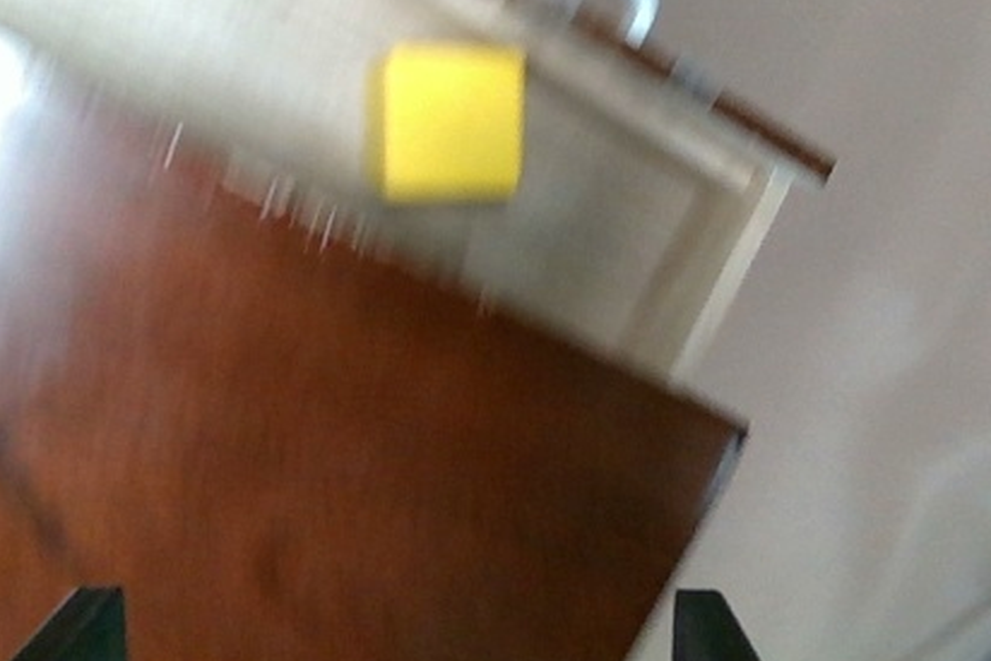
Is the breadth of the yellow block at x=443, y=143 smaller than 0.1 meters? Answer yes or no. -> yes
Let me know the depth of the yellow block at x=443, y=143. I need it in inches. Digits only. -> 14.4
